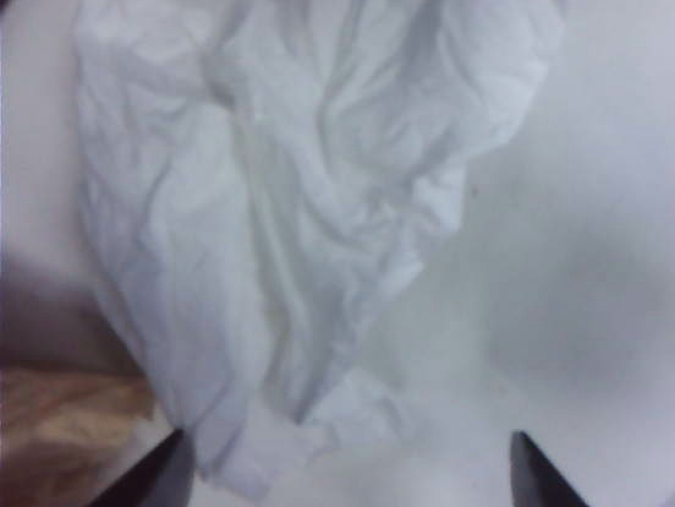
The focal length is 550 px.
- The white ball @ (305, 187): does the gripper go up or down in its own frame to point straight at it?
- You'd move up.
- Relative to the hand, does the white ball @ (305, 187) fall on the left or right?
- Left, as far as I can tell.
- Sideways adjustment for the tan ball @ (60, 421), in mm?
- Should be 66 millimetres left.
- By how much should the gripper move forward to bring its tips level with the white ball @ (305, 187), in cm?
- That'd be 3.7 centimetres.
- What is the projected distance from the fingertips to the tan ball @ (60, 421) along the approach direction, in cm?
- Looks like 1.9 centimetres.
